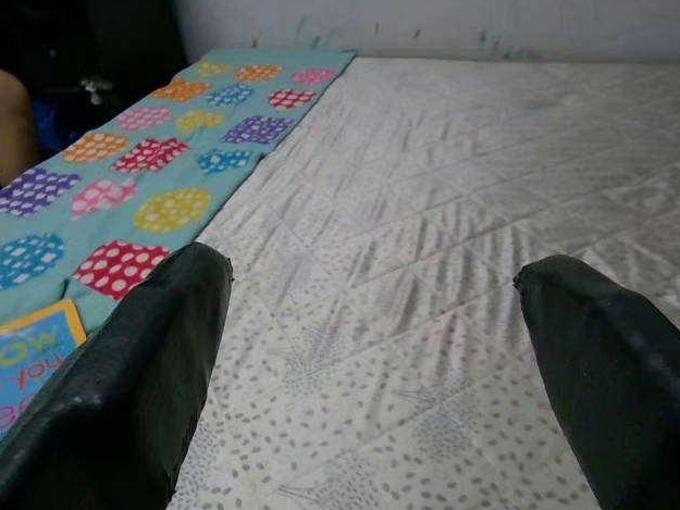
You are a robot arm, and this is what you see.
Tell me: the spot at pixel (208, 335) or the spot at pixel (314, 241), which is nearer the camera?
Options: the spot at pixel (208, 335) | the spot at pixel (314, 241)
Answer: the spot at pixel (208, 335)
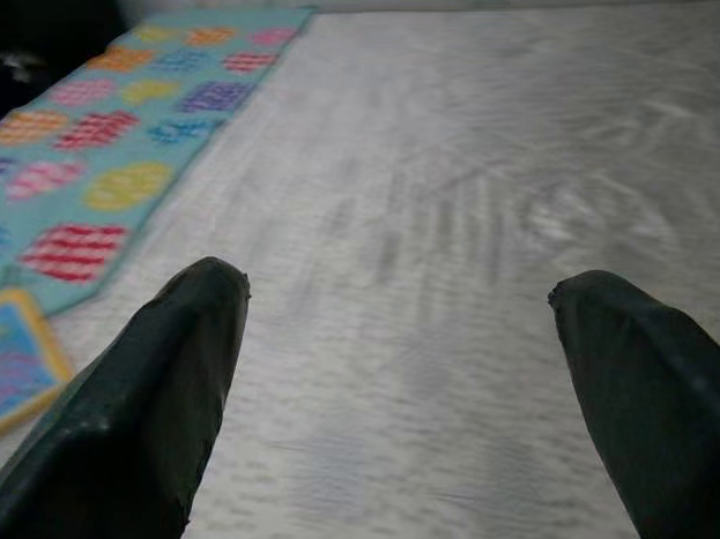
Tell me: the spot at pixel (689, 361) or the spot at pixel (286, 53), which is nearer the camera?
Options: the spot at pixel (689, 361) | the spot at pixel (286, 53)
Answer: the spot at pixel (689, 361)
